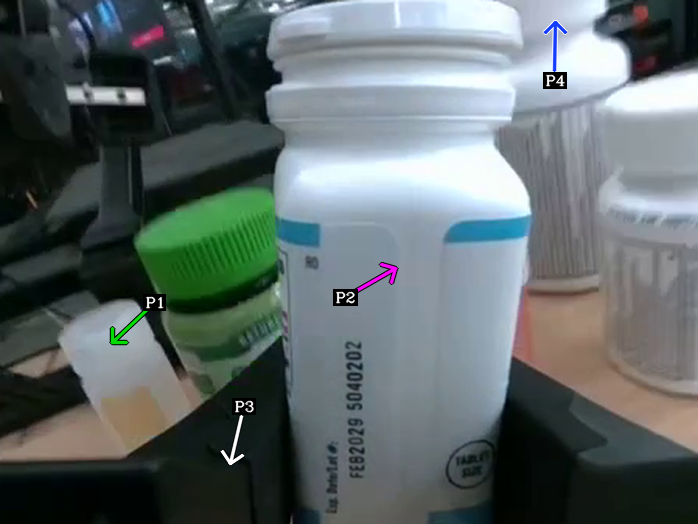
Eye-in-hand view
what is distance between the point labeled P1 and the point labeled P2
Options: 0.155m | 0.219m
0.155m
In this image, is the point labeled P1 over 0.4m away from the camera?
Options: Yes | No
No
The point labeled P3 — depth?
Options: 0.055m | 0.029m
0.055m
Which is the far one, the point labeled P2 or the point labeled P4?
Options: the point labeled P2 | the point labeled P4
the point labeled P4
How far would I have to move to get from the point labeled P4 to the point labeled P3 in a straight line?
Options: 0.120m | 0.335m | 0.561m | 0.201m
0.201m
